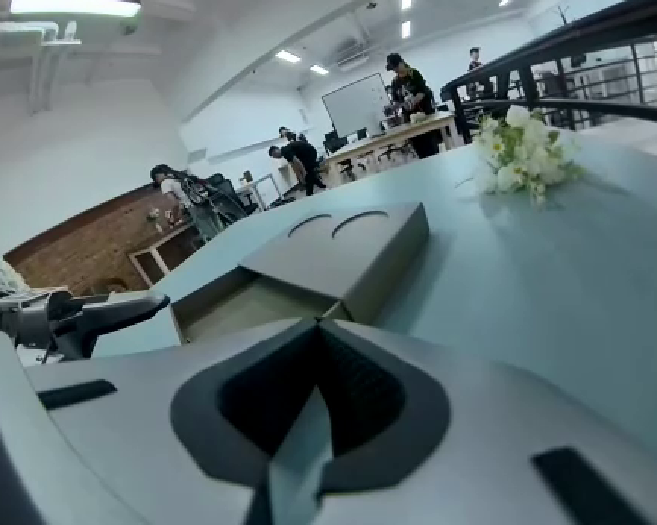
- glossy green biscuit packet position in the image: Not in view
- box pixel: <351, 245>
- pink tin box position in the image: No pink tin box in this image
